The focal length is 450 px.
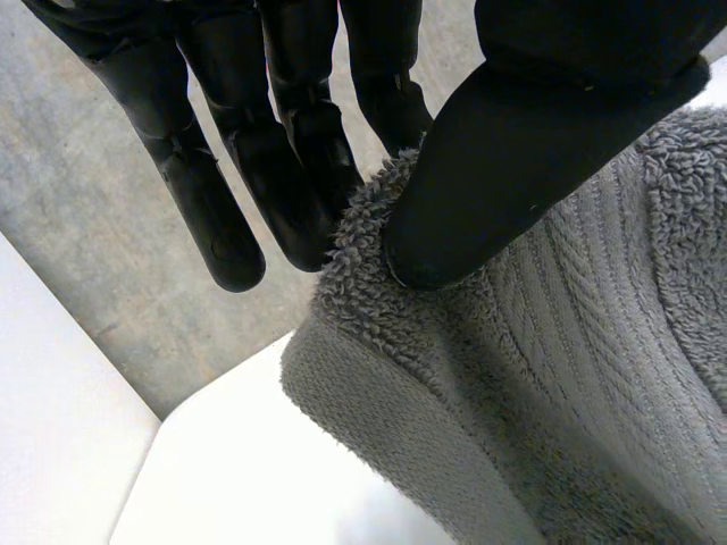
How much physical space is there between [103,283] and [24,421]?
0.695ft

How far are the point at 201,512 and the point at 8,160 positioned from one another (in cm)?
46.1

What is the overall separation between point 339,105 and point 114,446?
48.7 centimetres

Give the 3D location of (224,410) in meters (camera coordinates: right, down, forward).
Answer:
(-0.168, 0.161, 0.533)

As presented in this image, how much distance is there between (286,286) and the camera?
2.026ft

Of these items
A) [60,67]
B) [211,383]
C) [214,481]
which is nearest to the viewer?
[214,481]

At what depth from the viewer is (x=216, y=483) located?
16.43 inches

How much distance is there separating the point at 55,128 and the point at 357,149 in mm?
365

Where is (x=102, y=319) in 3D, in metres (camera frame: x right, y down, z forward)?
(-0.341, 0.057, 0.578)

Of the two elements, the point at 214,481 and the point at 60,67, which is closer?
the point at 214,481

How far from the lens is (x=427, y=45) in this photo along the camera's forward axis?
0.59 metres

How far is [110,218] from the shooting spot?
555 mm

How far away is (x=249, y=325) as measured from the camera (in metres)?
0.62

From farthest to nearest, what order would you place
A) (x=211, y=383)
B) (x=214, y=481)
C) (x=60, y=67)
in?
1. (x=211, y=383)
2. (x=60, y=67)
3. (x=214, y=481)

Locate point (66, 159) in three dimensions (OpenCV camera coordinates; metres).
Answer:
(-0.359, -0.141, 0.532)

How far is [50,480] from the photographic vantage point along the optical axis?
1.266 ft

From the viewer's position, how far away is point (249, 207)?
1.917ft

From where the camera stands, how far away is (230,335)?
0.62m

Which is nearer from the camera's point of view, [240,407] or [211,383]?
[240,407]

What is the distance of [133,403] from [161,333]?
0.10 meters

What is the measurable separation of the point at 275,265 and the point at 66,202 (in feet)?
0.86

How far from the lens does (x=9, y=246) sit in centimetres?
52.0

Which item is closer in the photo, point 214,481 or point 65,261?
point 214,481
